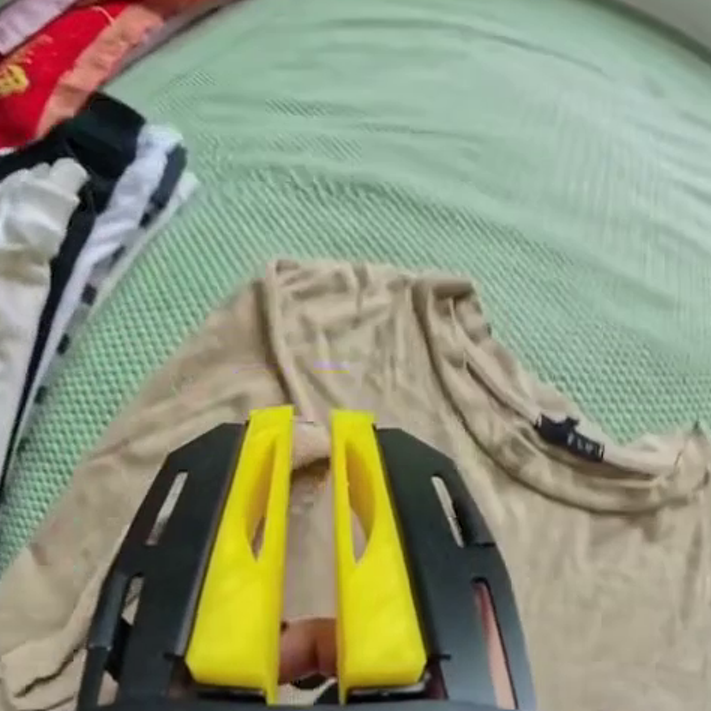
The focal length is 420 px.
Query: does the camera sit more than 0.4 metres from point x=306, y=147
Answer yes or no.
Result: no
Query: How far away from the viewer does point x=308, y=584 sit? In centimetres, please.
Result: 17.6 centimetres
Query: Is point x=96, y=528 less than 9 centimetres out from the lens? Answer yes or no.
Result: no
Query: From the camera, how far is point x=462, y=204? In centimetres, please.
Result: 28.5 centimetres
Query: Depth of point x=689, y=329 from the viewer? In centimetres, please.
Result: 24.8 centimetres
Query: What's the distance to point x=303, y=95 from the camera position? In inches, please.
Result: 14.3 inches
